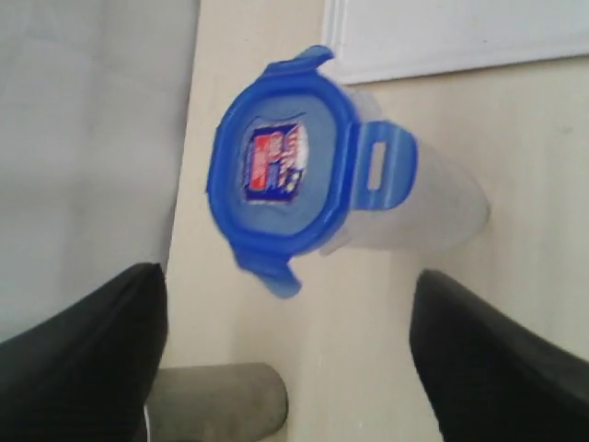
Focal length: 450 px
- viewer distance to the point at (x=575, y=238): 273 millimetres
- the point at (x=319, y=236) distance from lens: 176 millimetres
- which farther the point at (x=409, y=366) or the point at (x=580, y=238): The point at (x=409, y=366)
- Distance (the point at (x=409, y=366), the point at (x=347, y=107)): 228 millimetres
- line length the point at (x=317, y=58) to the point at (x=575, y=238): 195 millimetres
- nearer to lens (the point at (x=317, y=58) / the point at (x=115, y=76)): The point at (x=317, y=58)
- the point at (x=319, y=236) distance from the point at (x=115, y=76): 412 millimetres
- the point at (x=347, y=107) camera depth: 176 millimetres
